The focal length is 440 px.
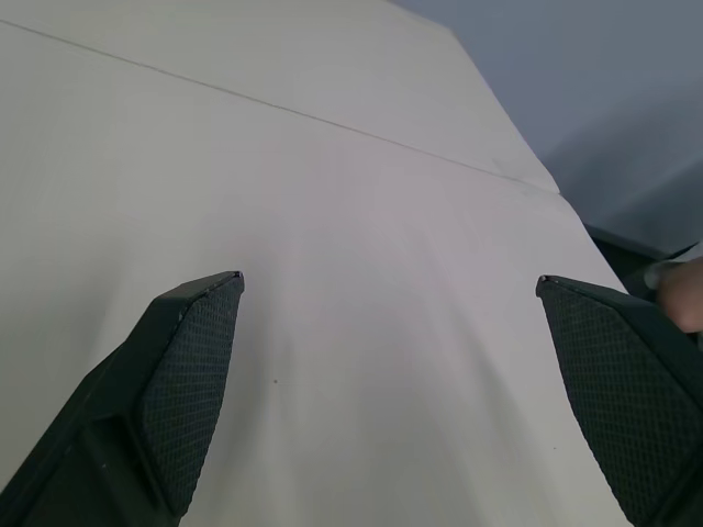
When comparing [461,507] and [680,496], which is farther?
[461,507]

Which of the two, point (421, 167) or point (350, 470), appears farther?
point (421, 167)

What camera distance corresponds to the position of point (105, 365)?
63 millimetres

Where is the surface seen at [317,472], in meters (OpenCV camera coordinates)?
(-0.008, 0.061, 0.127)

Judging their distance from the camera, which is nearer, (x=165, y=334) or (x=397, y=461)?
(x=165, y=334)

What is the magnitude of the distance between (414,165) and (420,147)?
31mm

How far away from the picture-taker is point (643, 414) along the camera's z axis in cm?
6.5

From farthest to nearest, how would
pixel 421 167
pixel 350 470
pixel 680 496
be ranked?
1. pixel 421 167
2. pixel 350 470
3. pixel 680 496

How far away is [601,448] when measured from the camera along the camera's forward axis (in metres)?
0.076

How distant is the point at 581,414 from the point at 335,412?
0.080 m

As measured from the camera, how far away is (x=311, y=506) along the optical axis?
0.119m

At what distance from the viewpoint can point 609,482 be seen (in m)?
0.073

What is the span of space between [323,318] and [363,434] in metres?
0.046

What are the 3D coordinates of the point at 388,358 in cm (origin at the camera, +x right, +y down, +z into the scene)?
(1.6, 3.7, 16.7)

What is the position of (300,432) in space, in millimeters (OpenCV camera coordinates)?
(-14, 52, 134)

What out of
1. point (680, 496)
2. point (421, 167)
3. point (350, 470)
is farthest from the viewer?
point (421, 167)

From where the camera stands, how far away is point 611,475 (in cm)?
7.3

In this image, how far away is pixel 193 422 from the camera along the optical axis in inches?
2.87

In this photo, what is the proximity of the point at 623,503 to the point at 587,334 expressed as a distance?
0.028m

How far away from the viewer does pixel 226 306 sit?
0.091 m

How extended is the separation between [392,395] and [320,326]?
37 millimetres

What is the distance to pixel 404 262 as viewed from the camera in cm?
21.3
